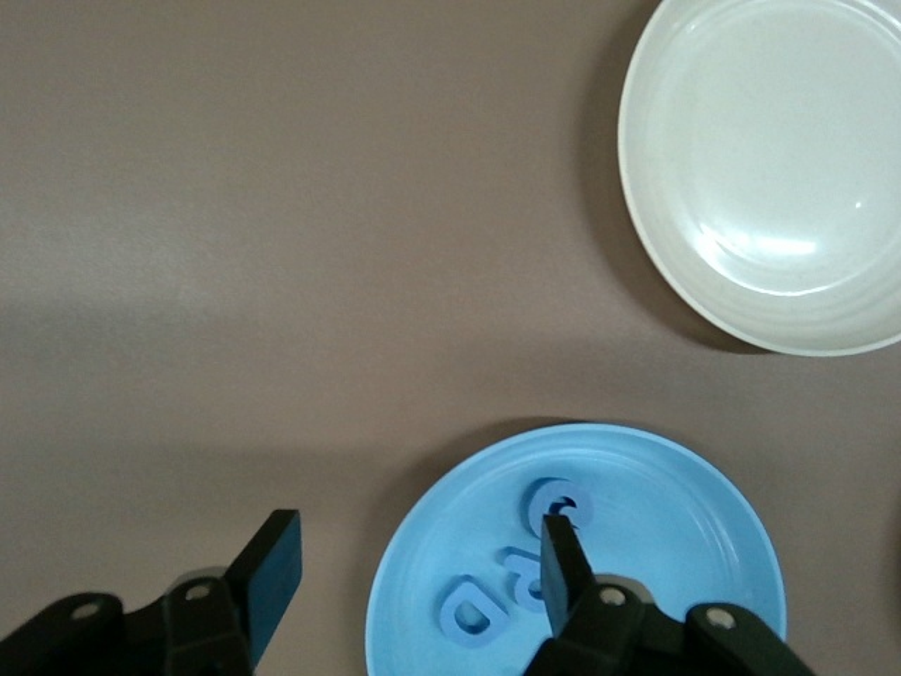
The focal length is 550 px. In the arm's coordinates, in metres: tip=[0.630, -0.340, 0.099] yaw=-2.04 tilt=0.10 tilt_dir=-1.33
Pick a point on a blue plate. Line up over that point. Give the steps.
Blue plate: pixel (704, 506)
Going straight down, the gripper lands at: (419, 464)
Offset right in the picture ≈ 0.138 m
Offset up in the picture ≈ -0.023 m
Picture right, in the arm's axes = (cos(yaw), sin(yaw)) = (cos(-2.04), sin(-2.04)) = (-0.452, -0.892)
Picture up, in the arm's axes = (-sin(yaw), cos(yaw)) = (0.892, -0.452)
Move = offset right × picture right + offset up × picture up = 0.138 × (-0.452, -0.892) + (-0.023) × (0.892, -0.452) = (-0.083, -0.113) m
New position = tip + move = (0.630, -0.340) + (-0.083, -0.113) = (0.547, -0.453) m
Length of the move = √((-0.083)² + (-0.113)²) = 0.140 m
Lined up before the move (within 0.02 m)? 0.140 ≥ 0.02, so no
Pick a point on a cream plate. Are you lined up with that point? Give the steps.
Cream plate: pixel (662, 254)
Going straight down, the gripper lands at: (419, 464)
Offset right in the picture ≈ 0.116 m
Offset up in the picture ≈ 0.099 m
Picture right, in the arm's axes = (cos(yaw), sin(yaw)) = (cos(-2.04), sin(-2.04)) = (-0.452, -0.892)
Picture up, in the arm's axes = (-sin(yaw), cos(yaw)) = (0.892, -0.452)
Move = offset right × picture right + offset up × picture up = 0.116 × (-0.452, -0.892) + 0.099 × (0.892, -0.452) = (0.036, -0.148) m
New position = tip + move = (0.630, -0.340) + (0.036, -0.148) = (0.666, -0.488) m
Length of the move = √(0.036² + (-0.148)²) = 0.152 m
Lined up (within 0.02 m)? 0.152 ≥ 0.02, so no
